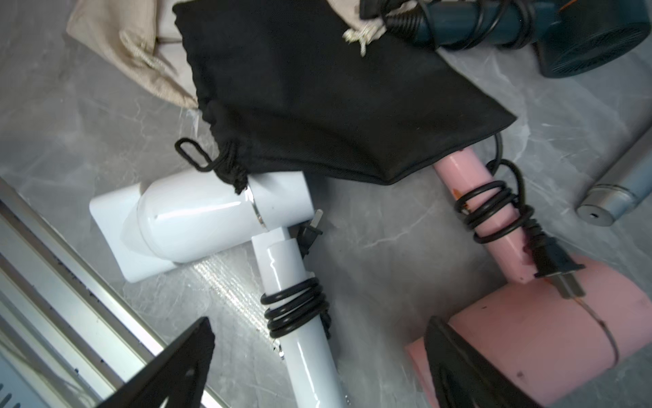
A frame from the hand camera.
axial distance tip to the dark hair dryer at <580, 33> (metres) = 0.182
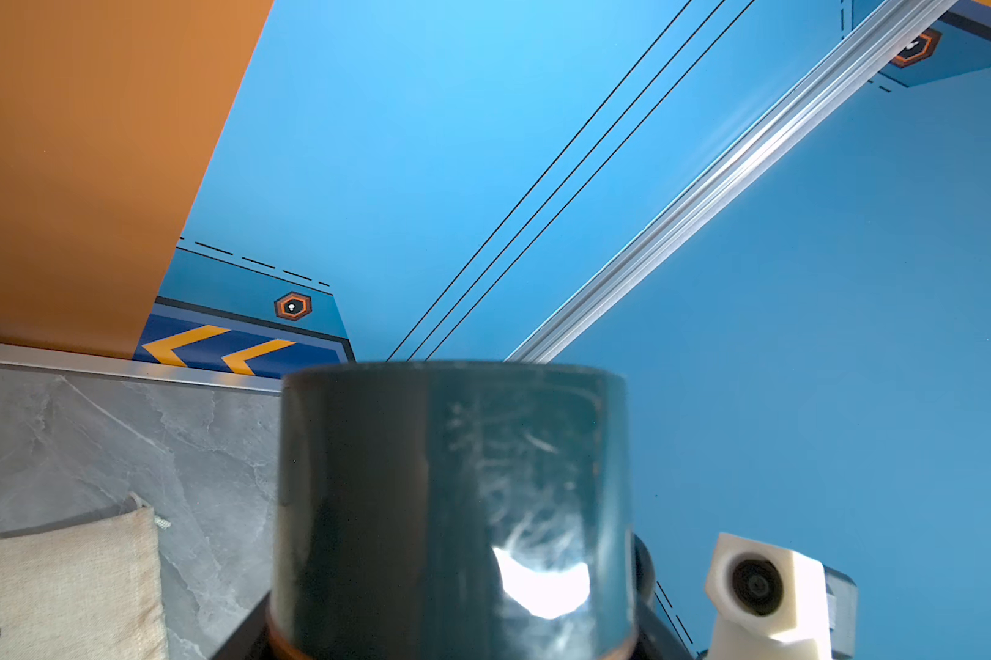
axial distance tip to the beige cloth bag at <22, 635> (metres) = 0.110
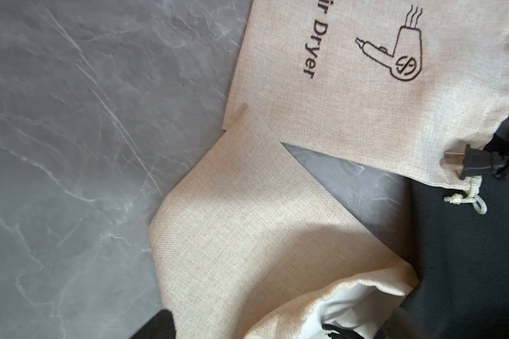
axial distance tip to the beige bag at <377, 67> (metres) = 0.179
